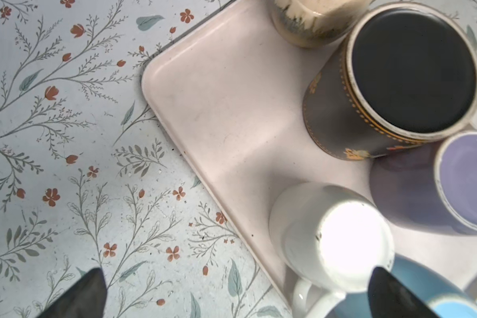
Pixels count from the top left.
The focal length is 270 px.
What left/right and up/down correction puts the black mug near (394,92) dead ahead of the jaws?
11.4 centimetres to the right and 2.3 centimetres up to line up with the black mug near (394,92).
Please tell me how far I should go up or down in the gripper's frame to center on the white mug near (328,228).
The up/down offset of the white mug near (328,228) from the tool axis, in the end effector's frame, is 4.8 centimetres down.
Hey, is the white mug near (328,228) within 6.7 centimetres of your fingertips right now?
Nope.
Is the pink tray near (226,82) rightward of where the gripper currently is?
Nope.
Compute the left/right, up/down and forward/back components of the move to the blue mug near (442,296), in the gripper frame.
Using the gripper's own axes, the move from the fingertips to the blue mug near (442,296) is 13.5 centimetres to the right, 8.2 centimetres down and 4.7 centimetres forward.
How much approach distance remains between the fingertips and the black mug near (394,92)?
Approx. 12.2 centimetres.
